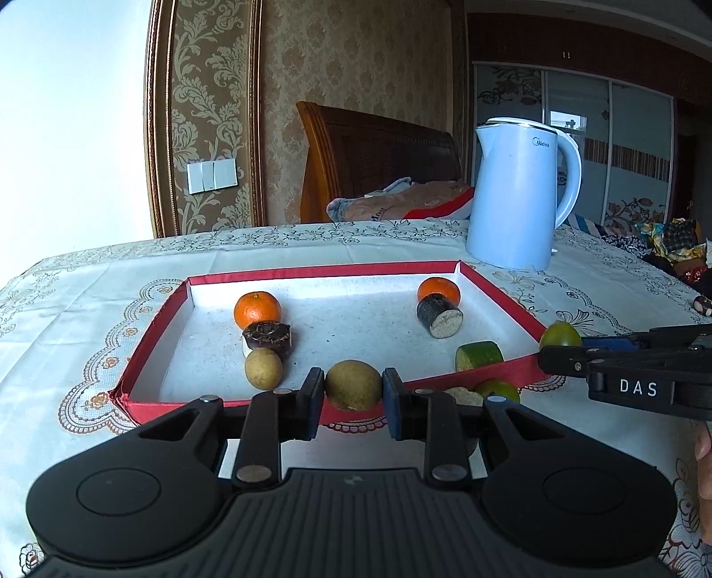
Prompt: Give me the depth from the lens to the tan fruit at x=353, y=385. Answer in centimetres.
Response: 14.3 centimetres.

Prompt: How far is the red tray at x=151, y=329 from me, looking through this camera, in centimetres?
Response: 23.9 centimetres.

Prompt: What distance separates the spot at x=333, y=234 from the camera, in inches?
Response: 23.9 inches.

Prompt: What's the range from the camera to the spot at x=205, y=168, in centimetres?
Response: 86.5 centimetres.

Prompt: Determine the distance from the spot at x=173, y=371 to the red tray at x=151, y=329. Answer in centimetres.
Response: 3.9 centimetres.

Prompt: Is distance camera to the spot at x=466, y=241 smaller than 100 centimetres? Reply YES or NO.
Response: YES.

